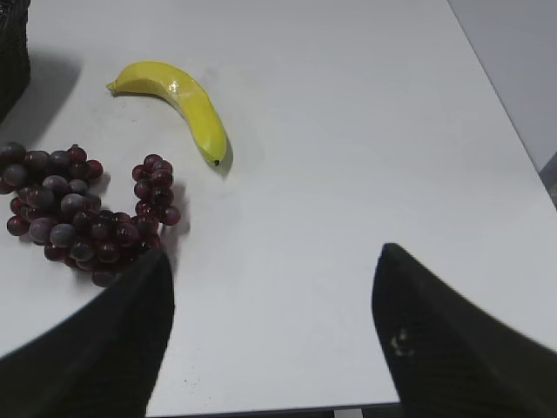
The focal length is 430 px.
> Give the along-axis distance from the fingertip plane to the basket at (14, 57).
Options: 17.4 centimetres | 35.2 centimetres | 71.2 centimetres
35.2 centimetres
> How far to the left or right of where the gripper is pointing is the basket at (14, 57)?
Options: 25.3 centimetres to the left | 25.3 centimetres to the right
25.3 centimetres to the left
